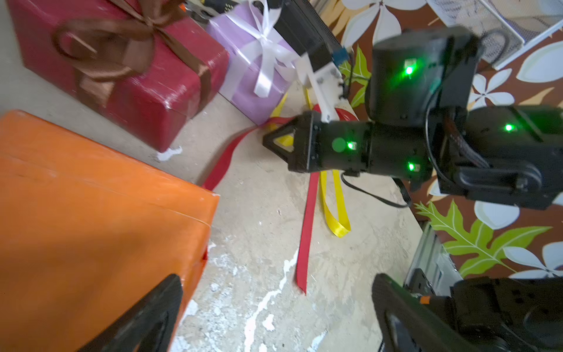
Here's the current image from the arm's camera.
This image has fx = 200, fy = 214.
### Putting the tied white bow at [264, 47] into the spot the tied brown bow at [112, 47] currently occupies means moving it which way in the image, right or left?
left

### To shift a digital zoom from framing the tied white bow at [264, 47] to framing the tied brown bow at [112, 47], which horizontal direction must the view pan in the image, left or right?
left

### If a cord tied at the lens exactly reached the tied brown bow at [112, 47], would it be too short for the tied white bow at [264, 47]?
yes

